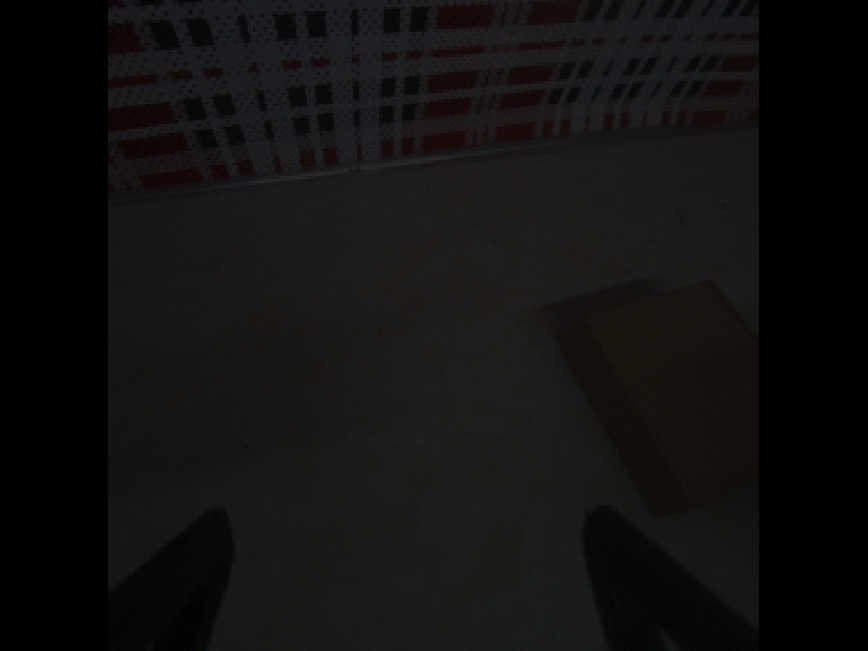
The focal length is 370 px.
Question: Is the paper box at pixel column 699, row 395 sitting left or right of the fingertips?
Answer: right

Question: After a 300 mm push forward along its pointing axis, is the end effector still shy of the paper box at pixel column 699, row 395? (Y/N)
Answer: N

